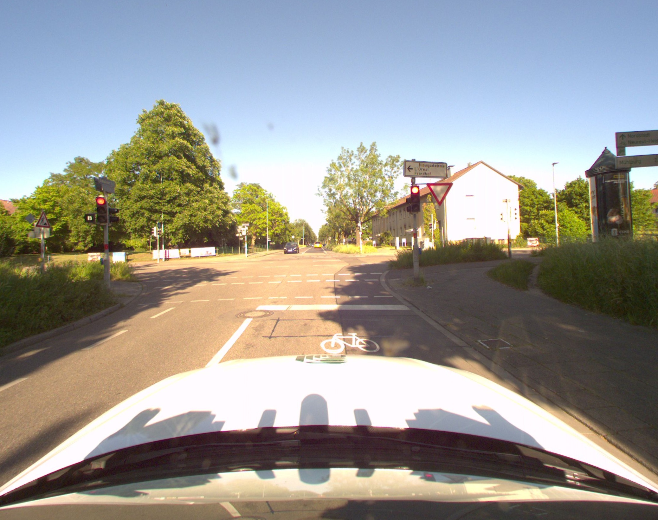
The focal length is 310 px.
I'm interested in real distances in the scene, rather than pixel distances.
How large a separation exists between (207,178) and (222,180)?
7983 millimetres

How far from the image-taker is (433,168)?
9776mm

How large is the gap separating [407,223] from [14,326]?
49.0m

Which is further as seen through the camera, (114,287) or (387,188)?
(387,188)

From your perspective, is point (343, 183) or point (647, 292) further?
point (343, 183)

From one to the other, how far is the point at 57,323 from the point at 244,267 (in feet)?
44.0

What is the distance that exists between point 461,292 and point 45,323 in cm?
894

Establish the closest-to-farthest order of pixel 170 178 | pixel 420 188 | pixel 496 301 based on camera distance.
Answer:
pixel 496 301, pixel 170 178, pixel 420 188

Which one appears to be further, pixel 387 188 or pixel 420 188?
pixel 420 188

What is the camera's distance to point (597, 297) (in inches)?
235

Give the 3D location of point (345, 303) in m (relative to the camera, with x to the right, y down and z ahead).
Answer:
(0.36, 1.00, 7.34)

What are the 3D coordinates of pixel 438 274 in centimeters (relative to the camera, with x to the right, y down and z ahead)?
(389, 47, 1128)

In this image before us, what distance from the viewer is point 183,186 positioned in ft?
96.9

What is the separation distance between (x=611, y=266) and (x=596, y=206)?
13.4 m

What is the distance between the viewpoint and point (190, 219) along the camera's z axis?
28.6 metres

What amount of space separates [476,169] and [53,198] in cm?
4742

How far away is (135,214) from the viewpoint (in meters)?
28.1

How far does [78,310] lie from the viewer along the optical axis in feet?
20.7

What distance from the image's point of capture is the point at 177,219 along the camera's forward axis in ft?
99.4

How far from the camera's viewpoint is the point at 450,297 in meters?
7.63

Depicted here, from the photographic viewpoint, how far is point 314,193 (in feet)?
126

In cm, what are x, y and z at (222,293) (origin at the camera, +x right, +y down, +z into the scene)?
(-321, 97, 919)

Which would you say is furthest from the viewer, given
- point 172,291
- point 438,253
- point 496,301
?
point 438,253
